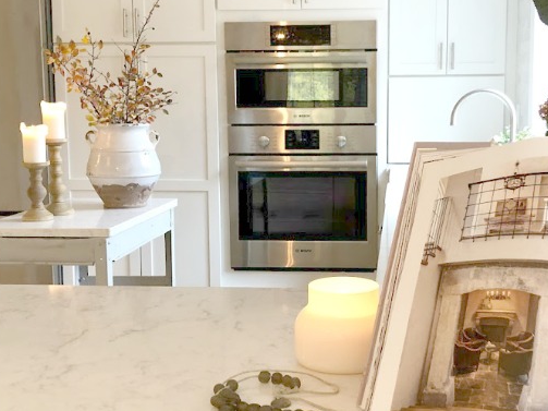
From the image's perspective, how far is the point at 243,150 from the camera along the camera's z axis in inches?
142

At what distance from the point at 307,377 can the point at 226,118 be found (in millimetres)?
2991

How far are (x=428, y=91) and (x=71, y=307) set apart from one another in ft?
9.78

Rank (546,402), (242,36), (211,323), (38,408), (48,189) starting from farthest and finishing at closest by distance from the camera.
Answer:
(242,36) → (48,189) → (211,323) → (38,408) → (546,402)

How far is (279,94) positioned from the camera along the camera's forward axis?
3549mm

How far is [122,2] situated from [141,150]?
3.63 feet

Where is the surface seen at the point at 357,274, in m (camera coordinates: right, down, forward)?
(0.39, 0.32, 3.62)

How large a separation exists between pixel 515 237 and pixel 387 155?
10.7ft

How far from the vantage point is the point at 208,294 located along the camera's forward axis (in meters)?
1.02

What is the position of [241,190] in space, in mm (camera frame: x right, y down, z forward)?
(-150, -71, 3638)

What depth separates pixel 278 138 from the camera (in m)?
3.58

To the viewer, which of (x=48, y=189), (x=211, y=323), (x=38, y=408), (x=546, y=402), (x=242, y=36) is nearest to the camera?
(x=546, y=402)

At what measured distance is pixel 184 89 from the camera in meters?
3.64

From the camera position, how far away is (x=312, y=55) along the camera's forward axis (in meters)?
3.50

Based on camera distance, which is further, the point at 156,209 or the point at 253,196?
the point at 253,196

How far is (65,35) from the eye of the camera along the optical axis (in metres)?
3.69

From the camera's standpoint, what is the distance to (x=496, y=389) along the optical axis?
478mm

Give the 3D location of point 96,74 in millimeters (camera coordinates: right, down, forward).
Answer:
(-839, -621, 3763)

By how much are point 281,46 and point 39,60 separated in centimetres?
109

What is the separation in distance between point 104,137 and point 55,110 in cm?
20

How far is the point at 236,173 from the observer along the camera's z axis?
3.63 metres

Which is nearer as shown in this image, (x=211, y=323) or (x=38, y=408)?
(x=38, y=408)

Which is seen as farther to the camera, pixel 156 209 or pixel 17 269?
pixel 17 269
